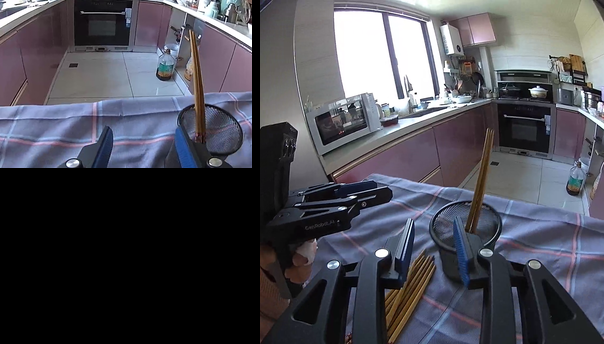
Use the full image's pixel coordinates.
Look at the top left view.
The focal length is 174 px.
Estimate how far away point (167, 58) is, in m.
1.796
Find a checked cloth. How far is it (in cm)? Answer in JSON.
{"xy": [30, 143], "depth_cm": 23.3}
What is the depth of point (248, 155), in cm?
27.0
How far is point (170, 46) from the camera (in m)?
2.008
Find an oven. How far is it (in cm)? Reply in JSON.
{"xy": [103, 22], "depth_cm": 212.7}
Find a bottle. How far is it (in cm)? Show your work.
Location: (165, 67)
Edges: (162, 81), (169, 49)
Span in the image = √((169 - 162)² + (81 - 49)²) = 33 px
True span ≈ 35.5 cm
Depth = focal length · true span / span in the image = 174 · 35.5 / 33 = 187.2 cm
